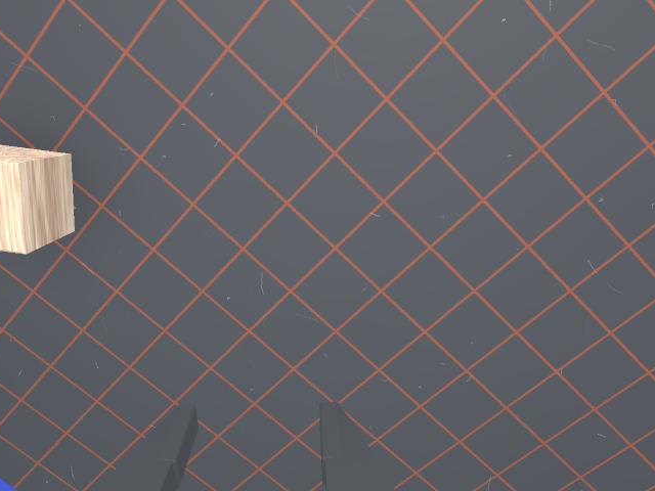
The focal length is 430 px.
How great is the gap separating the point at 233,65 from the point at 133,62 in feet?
0.148

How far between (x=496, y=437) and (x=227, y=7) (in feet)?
0.843

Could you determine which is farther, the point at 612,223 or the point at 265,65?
the point at 612,223

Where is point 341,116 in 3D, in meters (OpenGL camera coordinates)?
(0.006, 0.058, -0.195)

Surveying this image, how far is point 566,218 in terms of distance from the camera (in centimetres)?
20.8

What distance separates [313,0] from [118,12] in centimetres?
8.5

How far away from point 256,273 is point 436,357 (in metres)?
0.105

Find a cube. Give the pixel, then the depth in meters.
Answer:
(0, 196), 0.167 meters

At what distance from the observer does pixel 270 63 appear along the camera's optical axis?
188 mm

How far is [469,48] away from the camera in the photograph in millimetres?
186

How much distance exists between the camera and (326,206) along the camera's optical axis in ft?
0.679

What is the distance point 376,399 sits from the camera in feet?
0.786

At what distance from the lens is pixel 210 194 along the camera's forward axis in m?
0.206

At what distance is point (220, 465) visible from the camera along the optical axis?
255 millimetres

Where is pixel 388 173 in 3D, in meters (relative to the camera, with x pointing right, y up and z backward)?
(0.028, 0.033, -0.202)

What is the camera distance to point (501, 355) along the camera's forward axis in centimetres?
23.0

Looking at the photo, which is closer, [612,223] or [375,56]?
[375,56]
